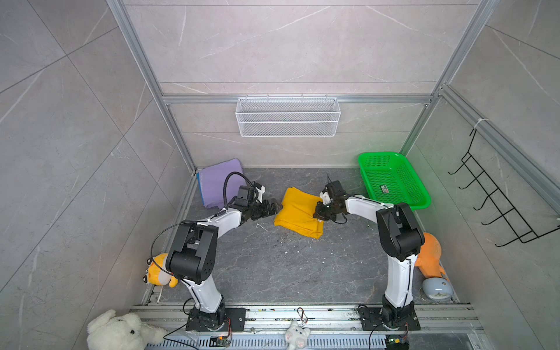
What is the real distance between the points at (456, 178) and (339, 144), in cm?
53.0
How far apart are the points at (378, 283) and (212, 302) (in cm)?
61.6
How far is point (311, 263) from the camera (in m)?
0.884
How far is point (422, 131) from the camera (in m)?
1.052
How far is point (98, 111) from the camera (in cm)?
64.2
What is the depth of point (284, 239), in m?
0.952
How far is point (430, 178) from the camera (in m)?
0.994
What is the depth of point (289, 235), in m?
0.963
